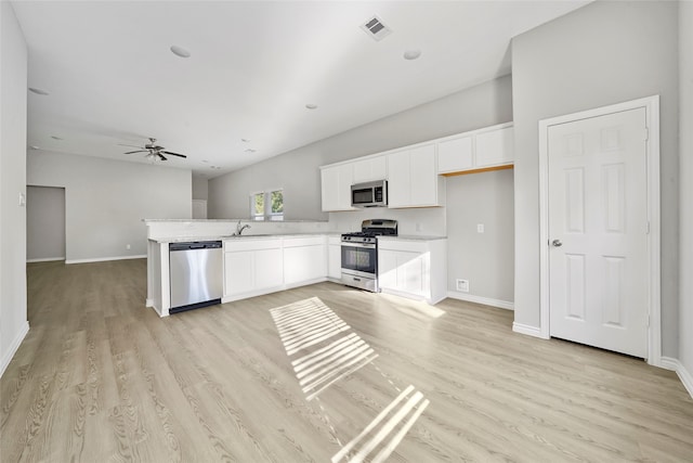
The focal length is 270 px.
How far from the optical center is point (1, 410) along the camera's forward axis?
5.23 ft

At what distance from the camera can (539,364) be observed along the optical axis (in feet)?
6.97

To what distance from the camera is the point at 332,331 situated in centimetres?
280

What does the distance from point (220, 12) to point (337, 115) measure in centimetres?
245

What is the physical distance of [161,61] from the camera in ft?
10.1

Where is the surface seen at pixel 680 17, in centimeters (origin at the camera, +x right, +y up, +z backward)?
(246, 157, -197)

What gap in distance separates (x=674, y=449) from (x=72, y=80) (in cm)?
646

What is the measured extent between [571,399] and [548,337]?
999 mm

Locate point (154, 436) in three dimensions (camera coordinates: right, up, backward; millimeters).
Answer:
(-1022, -1088, -1421)

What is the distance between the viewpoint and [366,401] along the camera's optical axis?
1.70m

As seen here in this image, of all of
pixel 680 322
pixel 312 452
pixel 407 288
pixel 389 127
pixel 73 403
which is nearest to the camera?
pixel 312 452

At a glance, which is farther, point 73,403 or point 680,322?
point 680,322

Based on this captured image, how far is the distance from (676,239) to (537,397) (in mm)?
1635

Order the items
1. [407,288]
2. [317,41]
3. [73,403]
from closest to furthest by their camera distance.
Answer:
[73,403], [317,41], [407,288]

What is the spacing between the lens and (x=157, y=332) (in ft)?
9.14

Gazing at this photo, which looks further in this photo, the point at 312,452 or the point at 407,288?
the point at 407,288

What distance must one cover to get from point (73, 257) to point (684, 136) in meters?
11.4

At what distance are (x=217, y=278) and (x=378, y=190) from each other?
8.95 ft

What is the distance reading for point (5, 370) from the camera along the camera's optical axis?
2.04 metres

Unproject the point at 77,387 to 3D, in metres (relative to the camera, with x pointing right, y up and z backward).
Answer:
(-1.86, -1.08, -1.85)

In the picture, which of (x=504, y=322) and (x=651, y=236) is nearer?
(x=651, y=236)

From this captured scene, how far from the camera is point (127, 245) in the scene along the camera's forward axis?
823 cm

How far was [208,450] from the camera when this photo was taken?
1.33 m
